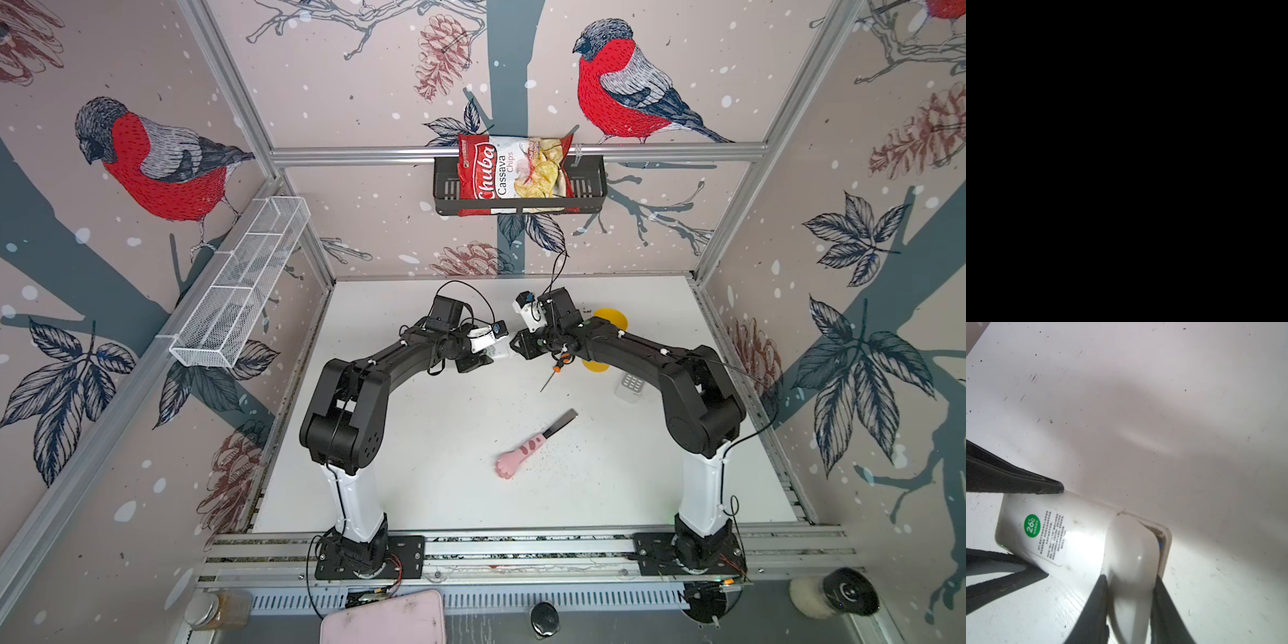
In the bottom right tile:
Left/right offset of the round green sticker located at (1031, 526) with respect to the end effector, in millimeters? left by 66
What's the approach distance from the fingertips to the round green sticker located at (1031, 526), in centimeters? 3.6
